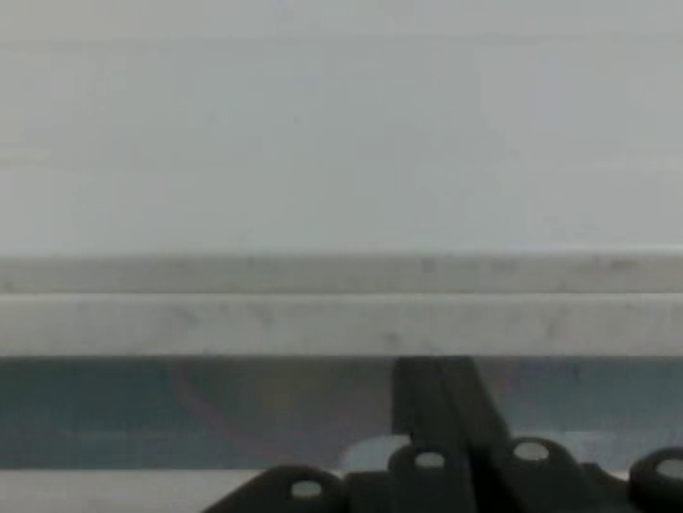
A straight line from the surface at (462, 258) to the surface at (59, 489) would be 9 cm long.
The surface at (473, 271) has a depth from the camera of 23 cm.
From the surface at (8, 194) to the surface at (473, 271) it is 10 cm.
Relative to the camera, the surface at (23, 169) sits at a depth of 24 cm.
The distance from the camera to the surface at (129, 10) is 26 cm.
